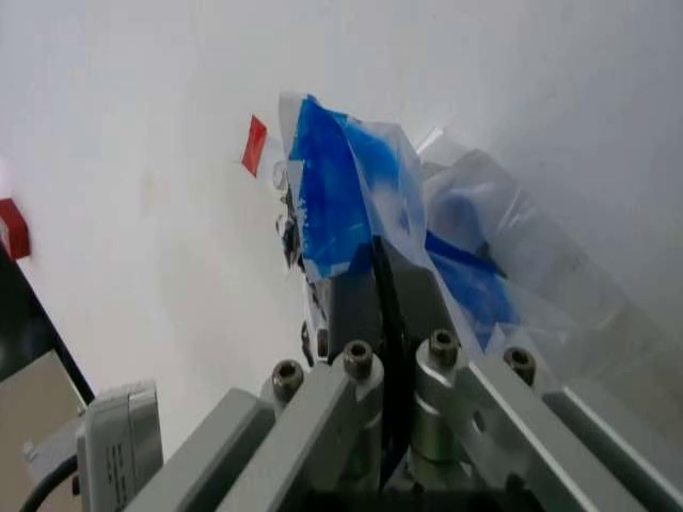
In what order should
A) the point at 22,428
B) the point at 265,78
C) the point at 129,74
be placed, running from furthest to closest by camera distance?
the point at 22,428
the point at 129,74
the point at 265,78

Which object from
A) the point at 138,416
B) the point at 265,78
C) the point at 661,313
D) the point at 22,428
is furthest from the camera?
the point at 22,428

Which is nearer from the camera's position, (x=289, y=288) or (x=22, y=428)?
(x=289, y=288)

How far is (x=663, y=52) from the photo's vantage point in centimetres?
20.7

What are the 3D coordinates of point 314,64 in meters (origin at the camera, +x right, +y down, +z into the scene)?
(-0.023, -0.143, 0.339)

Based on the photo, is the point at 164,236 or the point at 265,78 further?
the point at 164,236

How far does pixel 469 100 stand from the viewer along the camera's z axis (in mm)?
272

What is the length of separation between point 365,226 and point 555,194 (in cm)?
18.9

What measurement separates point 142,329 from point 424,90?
625 mm

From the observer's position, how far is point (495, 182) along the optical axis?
0.274 metres

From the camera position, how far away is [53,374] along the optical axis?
210.8cm

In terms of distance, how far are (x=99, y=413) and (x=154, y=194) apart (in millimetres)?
468

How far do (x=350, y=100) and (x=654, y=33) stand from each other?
0.216 metres

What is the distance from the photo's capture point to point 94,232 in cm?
68.6

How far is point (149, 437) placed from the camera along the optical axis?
5.54 inches

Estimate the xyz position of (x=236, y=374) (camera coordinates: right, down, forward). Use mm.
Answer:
(-155, 133, 530)

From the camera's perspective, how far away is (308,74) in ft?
1.133

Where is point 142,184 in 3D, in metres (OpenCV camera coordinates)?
(-0.314, -0.090, 0.554)

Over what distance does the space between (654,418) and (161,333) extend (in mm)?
672

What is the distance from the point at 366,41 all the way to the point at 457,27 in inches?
3.10

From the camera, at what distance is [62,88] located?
63.0 centimetres

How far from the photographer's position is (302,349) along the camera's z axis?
0.443 metres
